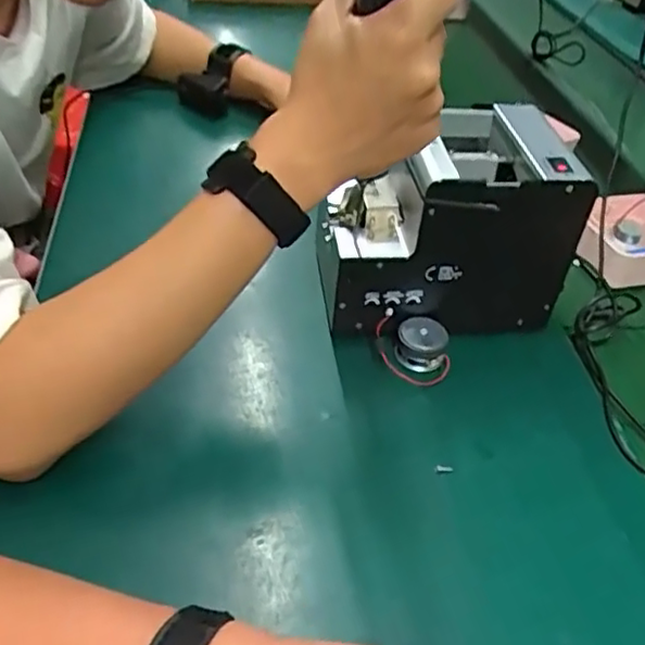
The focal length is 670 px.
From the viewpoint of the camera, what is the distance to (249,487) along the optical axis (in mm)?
454

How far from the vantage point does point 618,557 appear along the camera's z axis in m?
0.414

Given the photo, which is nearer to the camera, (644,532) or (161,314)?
(161,314)

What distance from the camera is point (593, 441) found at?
1.562ft

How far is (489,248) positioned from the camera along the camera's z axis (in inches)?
19.59

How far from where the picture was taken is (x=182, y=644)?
0.888 ft

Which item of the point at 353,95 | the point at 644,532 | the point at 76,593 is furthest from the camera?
the point at 644,532

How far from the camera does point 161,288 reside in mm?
379

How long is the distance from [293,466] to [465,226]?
20.8cm

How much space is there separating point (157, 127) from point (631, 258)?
21.67 inches

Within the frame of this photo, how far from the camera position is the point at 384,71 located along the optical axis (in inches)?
13.98

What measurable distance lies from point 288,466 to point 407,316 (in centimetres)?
15.4

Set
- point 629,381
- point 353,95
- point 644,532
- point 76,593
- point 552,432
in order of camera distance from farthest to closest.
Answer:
point 629,381 > point 552,432 > point 644,532 > point 353,95 > point 76,593

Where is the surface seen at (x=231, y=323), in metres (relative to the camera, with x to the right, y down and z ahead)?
(-0.067, 0.000, 0.495)

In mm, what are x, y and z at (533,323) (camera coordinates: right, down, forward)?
(176, 0, 564)

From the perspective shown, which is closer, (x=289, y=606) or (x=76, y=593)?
(x=76, y=593)

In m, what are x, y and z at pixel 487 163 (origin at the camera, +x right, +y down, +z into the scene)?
(0.129, -0.125, 0.530)

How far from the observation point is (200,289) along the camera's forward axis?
387 millimetres

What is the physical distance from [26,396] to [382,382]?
0.824 ft

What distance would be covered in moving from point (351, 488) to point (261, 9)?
1004mm

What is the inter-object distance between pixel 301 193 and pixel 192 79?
18.72 inches

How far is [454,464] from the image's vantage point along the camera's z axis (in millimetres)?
459
